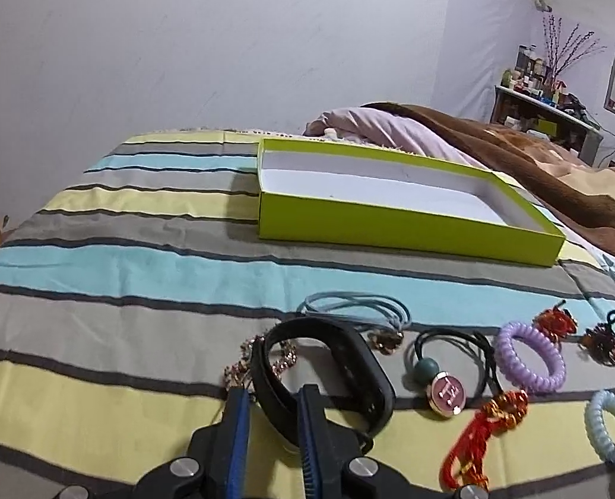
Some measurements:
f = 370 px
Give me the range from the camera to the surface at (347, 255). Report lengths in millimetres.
249 mm
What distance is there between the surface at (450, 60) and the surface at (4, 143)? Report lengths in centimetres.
211.1 cm
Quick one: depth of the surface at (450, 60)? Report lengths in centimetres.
174.8 cm
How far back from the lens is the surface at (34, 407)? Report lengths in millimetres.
114 mm
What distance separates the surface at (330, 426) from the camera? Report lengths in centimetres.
9.3 cm
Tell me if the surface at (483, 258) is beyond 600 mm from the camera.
No
